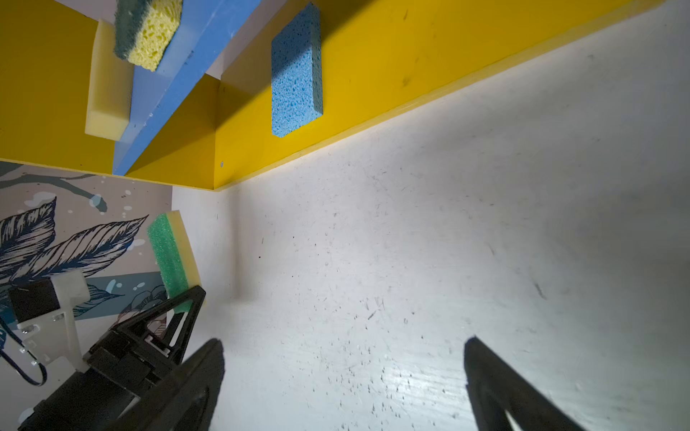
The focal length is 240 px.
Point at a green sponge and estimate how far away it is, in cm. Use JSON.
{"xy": [166, 231], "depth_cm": 28.8}
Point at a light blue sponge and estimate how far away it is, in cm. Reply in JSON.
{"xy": [295, 45], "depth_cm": 27.2}
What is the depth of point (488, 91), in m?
0.17
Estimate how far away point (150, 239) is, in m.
0.30
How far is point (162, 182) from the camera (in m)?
0.37
